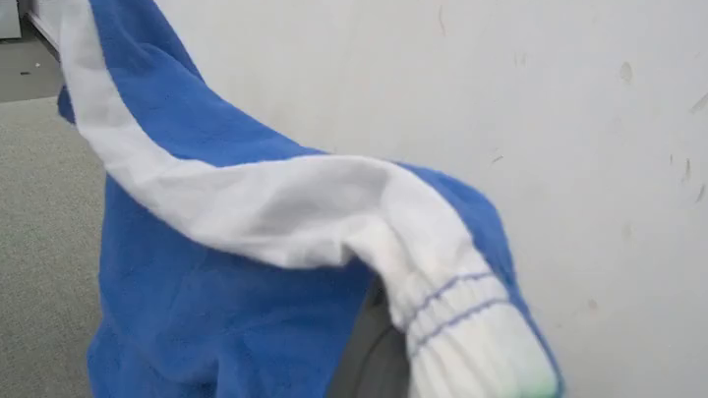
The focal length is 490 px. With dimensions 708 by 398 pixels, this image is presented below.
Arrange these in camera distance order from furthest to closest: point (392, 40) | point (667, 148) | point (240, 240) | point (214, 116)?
point (392, 40), point (667, 148), point (214, 116), point (240, 240)

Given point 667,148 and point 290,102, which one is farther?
point 290,102

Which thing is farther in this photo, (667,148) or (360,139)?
(360,139)

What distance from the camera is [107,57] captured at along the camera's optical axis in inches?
7.99

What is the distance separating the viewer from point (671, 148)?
341 millimetres

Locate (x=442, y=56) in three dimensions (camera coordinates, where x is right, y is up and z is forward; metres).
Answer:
(0.088, 0.144, 0.476)

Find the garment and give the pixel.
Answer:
(217,326)

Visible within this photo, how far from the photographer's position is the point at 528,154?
436 mm

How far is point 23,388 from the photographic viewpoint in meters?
0.330

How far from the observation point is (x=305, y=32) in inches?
24.39

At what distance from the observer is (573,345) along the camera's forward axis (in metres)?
0.462

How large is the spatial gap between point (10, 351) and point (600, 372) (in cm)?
47.6

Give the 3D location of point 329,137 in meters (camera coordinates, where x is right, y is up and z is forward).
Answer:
(-0.031, 0.081, 0.646)

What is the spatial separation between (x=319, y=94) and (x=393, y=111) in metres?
0.130

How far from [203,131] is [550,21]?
0.324 m

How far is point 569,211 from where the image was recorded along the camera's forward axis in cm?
42.3

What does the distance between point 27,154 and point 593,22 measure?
0.565 m

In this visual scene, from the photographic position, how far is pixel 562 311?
0.460 meters
